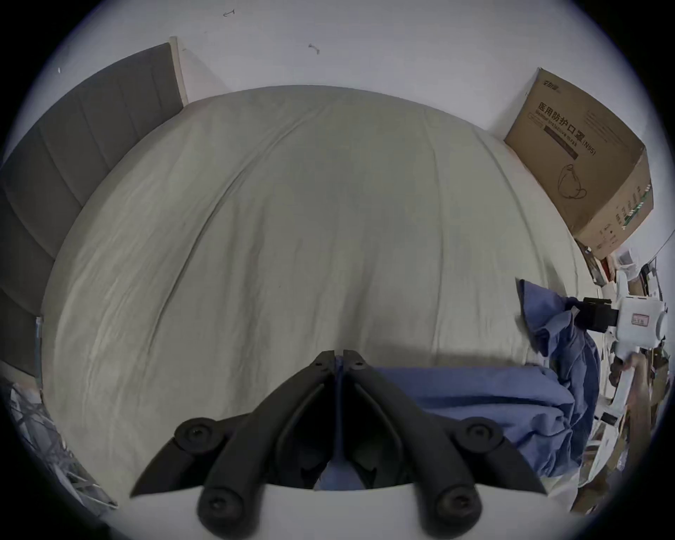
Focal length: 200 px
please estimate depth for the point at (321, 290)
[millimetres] Maybe 170 millimetres.
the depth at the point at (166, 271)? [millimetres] Roughly 162 millimetres from the viewpoint.
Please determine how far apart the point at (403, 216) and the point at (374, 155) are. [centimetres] Just about 13 centimetres.
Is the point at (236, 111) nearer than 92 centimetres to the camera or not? yes
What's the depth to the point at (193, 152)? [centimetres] The point at (193, 152) sits about 27 centimetres away.
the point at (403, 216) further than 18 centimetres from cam yes
